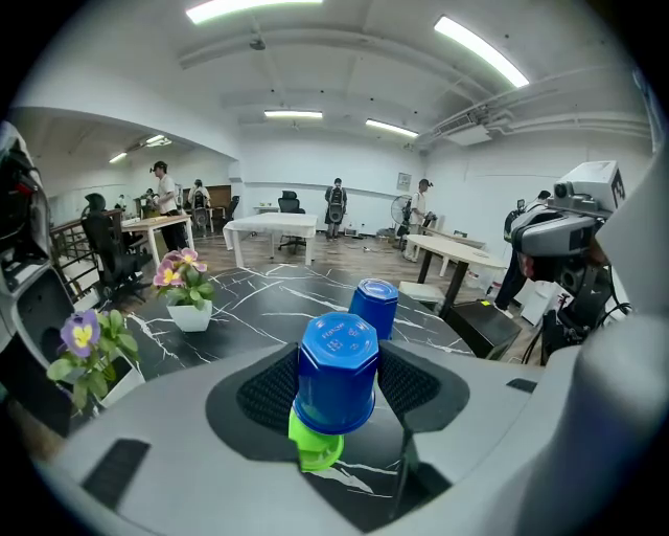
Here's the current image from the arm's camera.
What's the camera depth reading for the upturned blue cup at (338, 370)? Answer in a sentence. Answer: I'd estimate 0.07 m.
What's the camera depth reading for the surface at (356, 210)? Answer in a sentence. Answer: I'd estimate 4.61 m.
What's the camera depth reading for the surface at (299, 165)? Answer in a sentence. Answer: I'd estimate 3.85 m.
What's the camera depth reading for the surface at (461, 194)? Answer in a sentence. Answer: I'd estimate 2.99 m.
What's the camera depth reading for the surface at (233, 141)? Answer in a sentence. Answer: I'd estimate 3.01 m.
